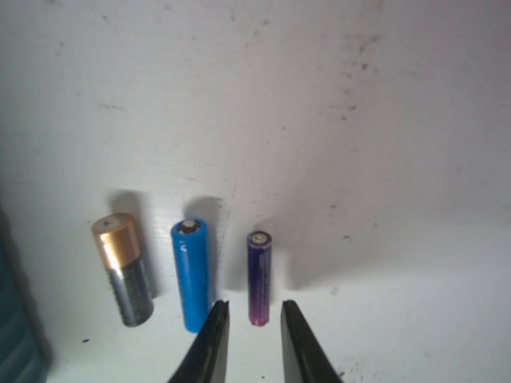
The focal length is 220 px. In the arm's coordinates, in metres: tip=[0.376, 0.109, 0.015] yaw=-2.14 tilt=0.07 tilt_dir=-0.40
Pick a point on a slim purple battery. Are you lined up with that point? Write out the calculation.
Slim purple battery: at (259, 277)
Spot straight below the gripper: (250, 310)
Error right in the picture: about 0.003 m
Error up in the picture: about 0.019 m
Picture right, in the arm's axes = (cos(yaw), sin(yaw)) = (cos(-2.14), sin(-2.14)) = (-0.539, -0.842)
Picture up, in the arm's axes = (-sin(yaw), cos(yaw)) = (0.842, -0.539)
Move = error right * picture right + error up * picture up = 0.003 * (-0.539, -0.842) + 0.019 * (0.842, -0.539) = (0.014, -0.013) m
Target = tip + move = (0.376, 0.109) + (0.014, -0.013) = (0.390, 0.096) m
Distance to move = sqrt(0.014^2 + (-0.013)^2) = 0.019 m
Lined up (within 0.02 m)? 0.019 < 0.02, so yes
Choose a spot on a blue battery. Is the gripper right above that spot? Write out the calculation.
Blue battery: at (193, 275)
Spot straight below the gripper: (250, 310)
Error right in the picture: about -0.023 m
Error up in the picture: about 0.022 m
Picture right, in the arm's axes = (cos(yaw), sin(yaw)) = (cos(-2.14), sin(-2.14)) = (-0.539, -0.842)
Picture up, in the arm's axes = (-sin(yaw), cos(yaw)) = (0.842, -0.539)
Move = error right * picture right + error up * picture up = -0.023 * (-0.539, -0.842) + 0.022 * (0.842, -0.539) = (0.031, 0.008) m
Target = tip + move = (0.376, 0.109) + (0.031, 0.008) = (0.407, 0.117) m
Distance to move = sqrt(0.031^2 + 0.008^2) = 0.032 m
Lined up (within 0.02 m)? 0.032 >= 0.02, so no
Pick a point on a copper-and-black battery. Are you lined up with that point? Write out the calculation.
Copper-and-black battery: at (124, 268)
Spot straight below the gripper: (250, 310)
Error right in the picture: about -0.049 m
Error up in the picture: about 0.024 m
Picture right, in the arm's axes = (cos(yaw), sin(yaw)) = (cos(-2.14), sin(-2.14)) = (-0.539, -0.842)
Picture up, in the arm's axes = (-sin(yaw), cos(yaw)) = (0.842, -0.539)
Move = error right * picture right + error up * picture up = -0.049 * (-0.539, -0.842) + 0.024 * (0.842, -0.539) = (0.047, 0.028) m
Target = tip + move = (0.376, 0.109) + (0.047, 0.028) = (0.423, 0.137) m
Distance to move = sqrt(0.047^2 + 0.028^2) = 0.055 m
Lined up (within 0.02 m)? 0.055 >= 0.02, so no
